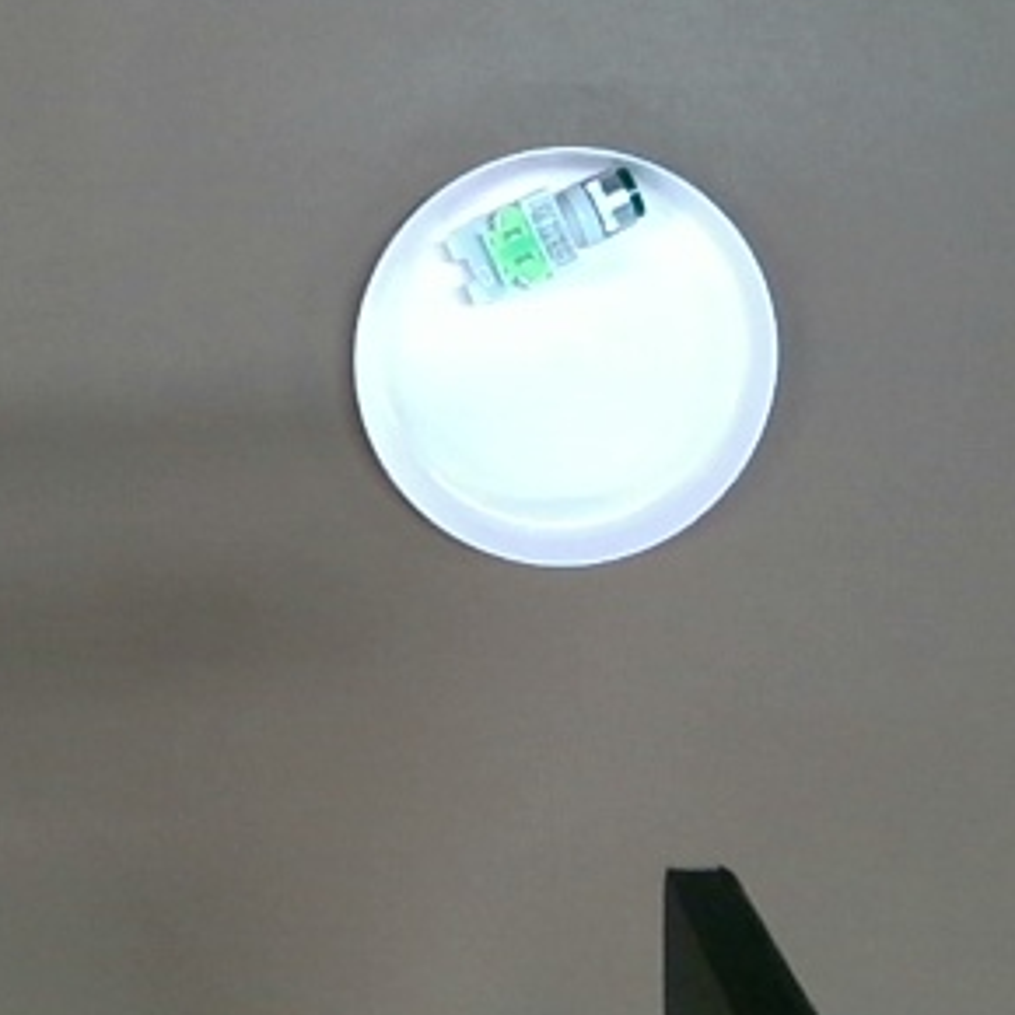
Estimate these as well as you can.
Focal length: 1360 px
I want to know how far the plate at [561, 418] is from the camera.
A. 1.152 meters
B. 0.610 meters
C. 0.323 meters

B. 0.610 meters

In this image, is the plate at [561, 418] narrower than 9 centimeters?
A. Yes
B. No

B. No

